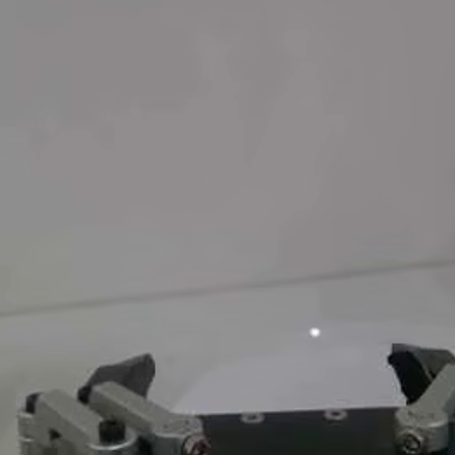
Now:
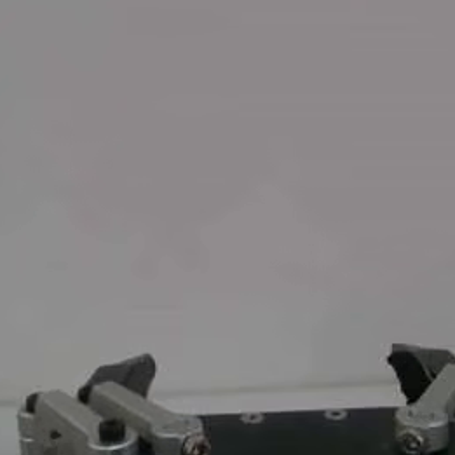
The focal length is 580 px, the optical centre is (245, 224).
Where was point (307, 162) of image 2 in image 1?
[242, 90]
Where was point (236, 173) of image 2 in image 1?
[181, 100]
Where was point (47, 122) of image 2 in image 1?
[9, 57]
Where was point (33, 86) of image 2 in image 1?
out of view
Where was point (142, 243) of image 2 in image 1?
[100, 164]
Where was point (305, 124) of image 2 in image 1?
[240, 56]
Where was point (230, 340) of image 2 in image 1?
[181, 248]
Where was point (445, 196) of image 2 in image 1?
[359, 116]
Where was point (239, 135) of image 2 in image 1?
[183, 66]
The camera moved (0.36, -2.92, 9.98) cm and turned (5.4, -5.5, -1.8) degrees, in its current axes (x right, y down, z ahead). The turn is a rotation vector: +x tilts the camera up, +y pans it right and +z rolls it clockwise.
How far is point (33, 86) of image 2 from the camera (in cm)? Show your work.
Match in image 1: out of view, so can't triangulate
Estimated depth ≈ 56.8 cm
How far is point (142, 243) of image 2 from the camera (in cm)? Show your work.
Match in image 1: (100, 164)
Lens distortion: small
With the camera's turn undone = (100, 164) rotated by (-5.4, 5.5, 1.8) degrees = (160, 216)
Disparity in y = 216 - 243 = -27 px
Pixels from centre = 216 - 224 = -8 px
Depth = (focal length × move down - pixels from centre × move ahead) / disparity = (580 × (-2.92) - (-8) × 9.98) / (-27) = (-1693.6 - (-79.84)) / (-27) = -1613.76 / (-27) = 59.8 cm
